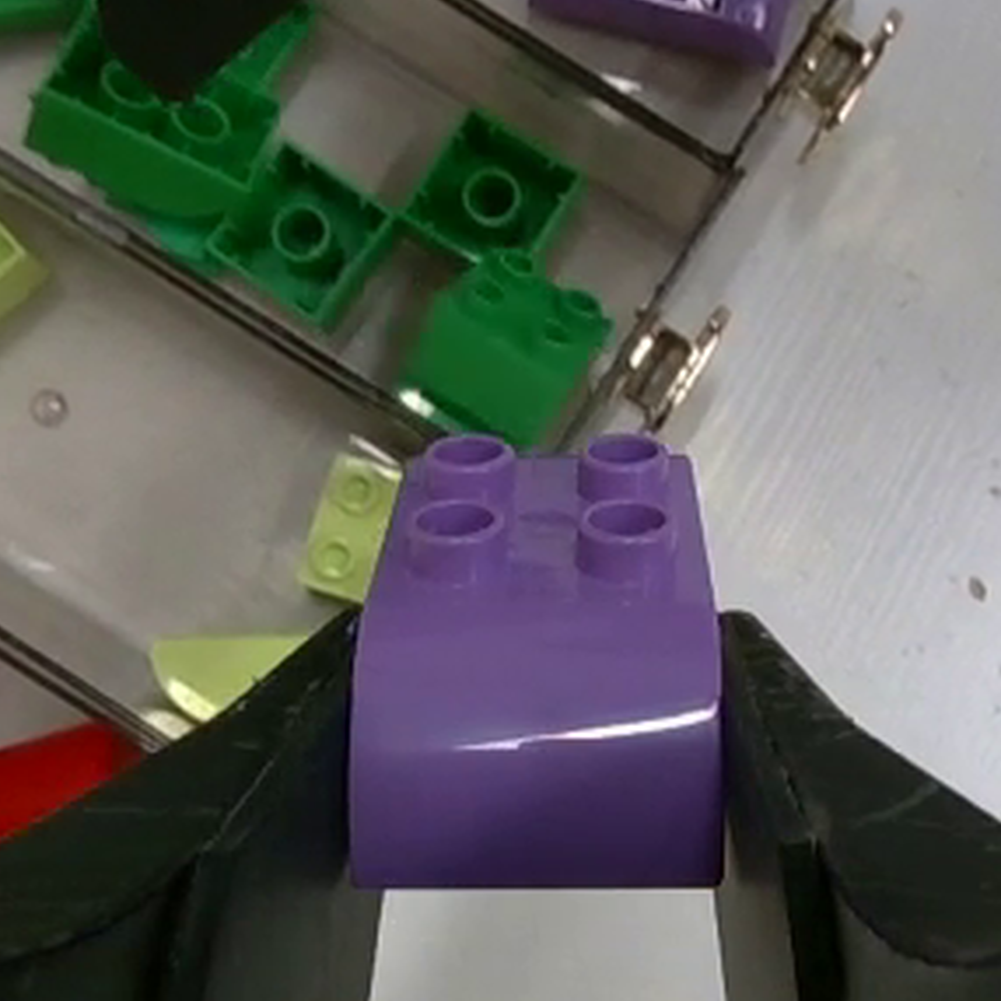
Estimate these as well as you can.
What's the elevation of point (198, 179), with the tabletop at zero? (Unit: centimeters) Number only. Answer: 3.5
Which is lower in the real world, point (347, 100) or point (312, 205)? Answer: point (347, 100)
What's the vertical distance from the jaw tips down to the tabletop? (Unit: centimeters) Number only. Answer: 18.1
